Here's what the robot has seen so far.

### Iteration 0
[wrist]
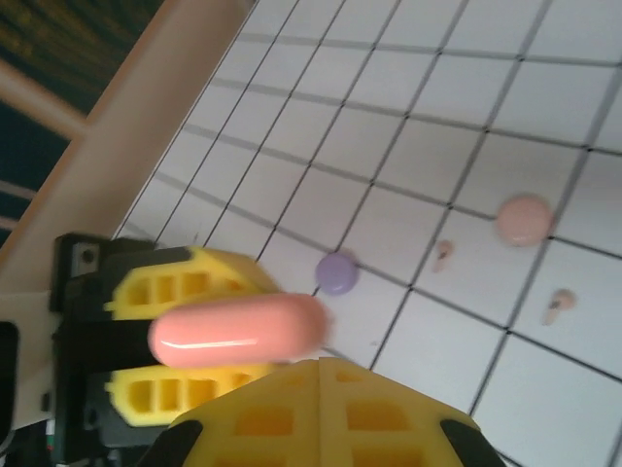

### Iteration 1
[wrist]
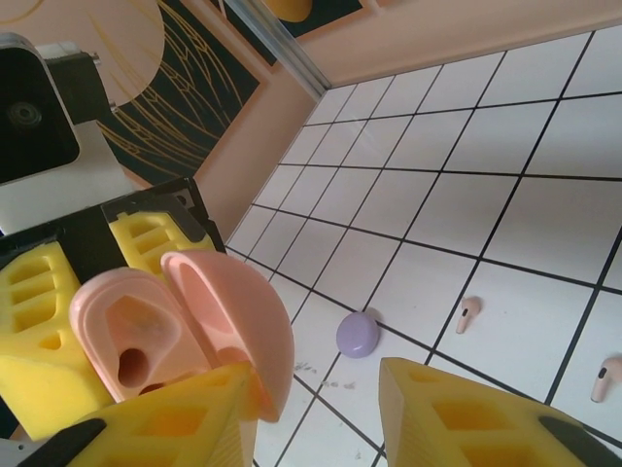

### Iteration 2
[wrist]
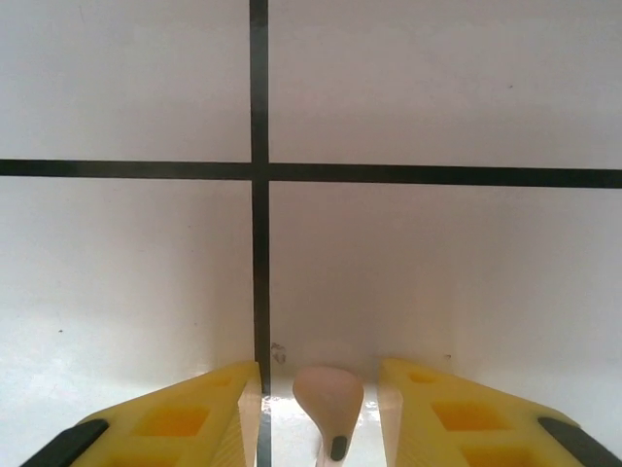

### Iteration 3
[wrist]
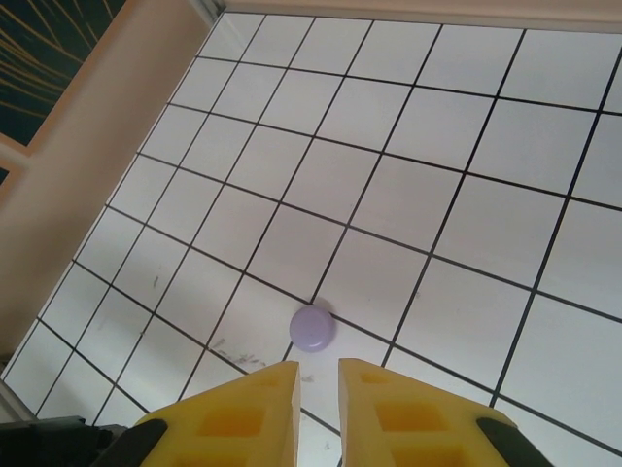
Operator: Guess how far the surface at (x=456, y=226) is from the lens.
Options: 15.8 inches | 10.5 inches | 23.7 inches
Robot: 15.8 inches
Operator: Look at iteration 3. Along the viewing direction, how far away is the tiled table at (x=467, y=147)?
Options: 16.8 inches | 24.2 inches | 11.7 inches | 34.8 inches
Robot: 16.8 inches
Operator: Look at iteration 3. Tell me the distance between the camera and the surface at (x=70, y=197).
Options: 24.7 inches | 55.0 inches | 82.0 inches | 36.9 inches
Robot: 24.7 inches
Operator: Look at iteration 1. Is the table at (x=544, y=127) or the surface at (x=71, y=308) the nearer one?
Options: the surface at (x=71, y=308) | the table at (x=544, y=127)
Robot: the surface at (x=71, y=308)
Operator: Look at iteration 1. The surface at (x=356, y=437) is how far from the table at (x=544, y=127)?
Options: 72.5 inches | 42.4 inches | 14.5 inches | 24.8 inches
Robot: 14.5 inches
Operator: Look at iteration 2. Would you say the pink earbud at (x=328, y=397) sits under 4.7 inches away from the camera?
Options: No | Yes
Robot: Yes
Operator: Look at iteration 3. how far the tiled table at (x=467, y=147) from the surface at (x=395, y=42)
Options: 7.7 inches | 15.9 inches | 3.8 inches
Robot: 7.7 inches
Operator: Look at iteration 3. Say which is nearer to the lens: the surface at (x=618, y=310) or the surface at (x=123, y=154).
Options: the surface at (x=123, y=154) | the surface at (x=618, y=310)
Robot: the surface at (x=618, y=310)
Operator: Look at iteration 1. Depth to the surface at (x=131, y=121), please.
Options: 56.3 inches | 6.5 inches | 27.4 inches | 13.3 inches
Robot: 27.4 inches
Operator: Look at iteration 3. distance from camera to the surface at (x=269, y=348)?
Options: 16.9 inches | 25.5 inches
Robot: 16.9 inches
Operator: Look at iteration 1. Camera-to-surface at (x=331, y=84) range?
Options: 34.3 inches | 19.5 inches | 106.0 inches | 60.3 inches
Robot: 34.3 inches
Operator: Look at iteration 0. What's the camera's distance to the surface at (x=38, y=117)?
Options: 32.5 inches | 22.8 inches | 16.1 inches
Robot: 22.8 inches
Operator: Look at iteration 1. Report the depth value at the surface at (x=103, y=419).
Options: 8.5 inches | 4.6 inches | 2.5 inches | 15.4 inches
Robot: 2.5 inches
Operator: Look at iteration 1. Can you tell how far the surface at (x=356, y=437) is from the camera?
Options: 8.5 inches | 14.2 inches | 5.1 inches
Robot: 14.2 inches
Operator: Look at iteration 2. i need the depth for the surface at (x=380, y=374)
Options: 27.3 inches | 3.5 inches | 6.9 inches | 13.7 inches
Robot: 3.5 inches
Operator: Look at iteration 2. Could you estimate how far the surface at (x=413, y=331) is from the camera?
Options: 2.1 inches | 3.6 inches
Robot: 3.6 inches
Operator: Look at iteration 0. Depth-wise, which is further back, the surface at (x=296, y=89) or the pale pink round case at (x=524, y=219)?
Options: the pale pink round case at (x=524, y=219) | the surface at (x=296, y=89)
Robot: the surface at (x=296, y=89)
